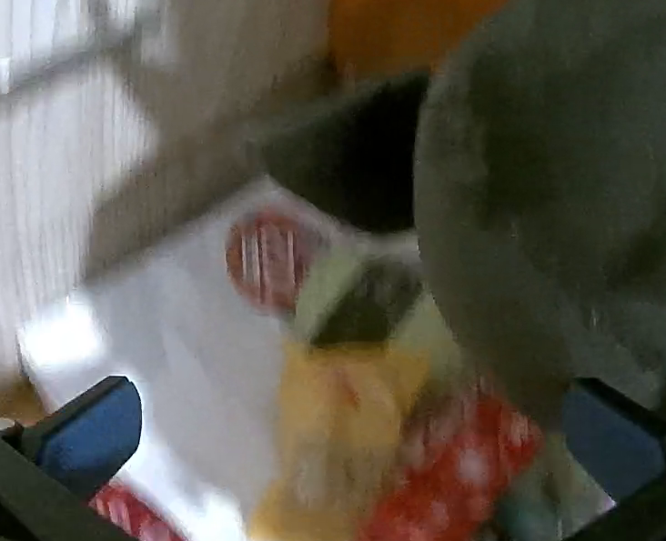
Question: Please estimate how far the spot at (385, 275) lies from the spot at (245, 390). Answer in inches.
Answer: ~4.7 inches

Question: Please estimate how far the spot at (340, 416) lies from the spot at (394, 379). Answer in inches.
Answer: ~1.7 inches

Question: Please estimate how far the spot at (350, 361) lies from the spot at (158, 329). Answer in inches.
Answer: ~4.9 inches

Question: Give the depth of the spot at (385, 275) relative to the camera. Answer in inches.
Answer: ~17.9 inches

Question: What's the camera depth reading for the spot at (394, 379)? Answer in inches.
Answer: ~17.2 inches

